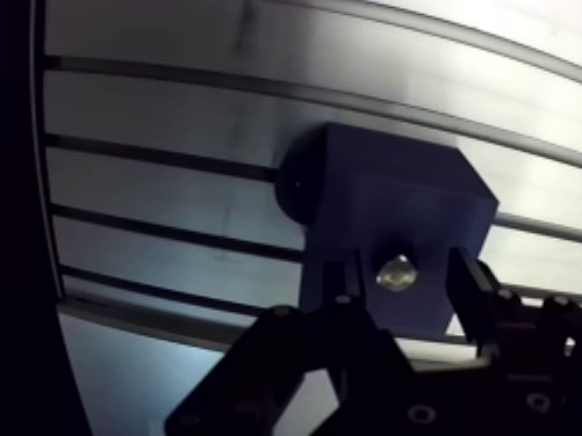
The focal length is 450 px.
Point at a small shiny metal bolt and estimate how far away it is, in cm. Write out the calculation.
Position in the image: (396, 277)
Opposite edges: (385, 287), (409, 262)
Size in pixels = √((409 − 385)² + (287 − 262)²) = 35 px
Physical size ≈ 1.5 cm
Distance = focal length × physical size / size in pixels = 450 × 1.5 / 35 = 19.3 cm
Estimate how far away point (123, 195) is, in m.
0.26
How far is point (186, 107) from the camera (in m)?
0.23
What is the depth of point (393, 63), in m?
0.22
